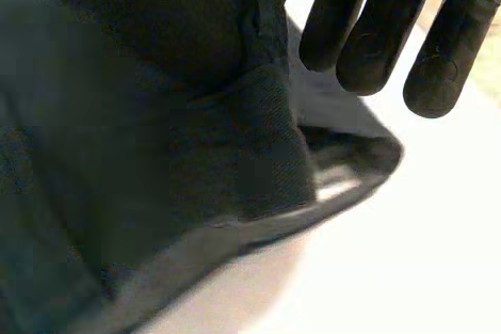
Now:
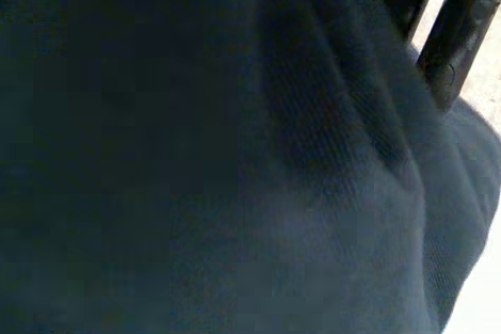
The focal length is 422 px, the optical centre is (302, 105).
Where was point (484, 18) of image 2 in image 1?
on the gripper
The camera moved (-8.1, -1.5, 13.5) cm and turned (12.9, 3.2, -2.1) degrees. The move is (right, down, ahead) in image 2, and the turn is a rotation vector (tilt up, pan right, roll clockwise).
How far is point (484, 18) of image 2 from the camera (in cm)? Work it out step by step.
Same point in image 1: it moves with the camera, so can't triangulate
Depth ≈ 11.4 cm
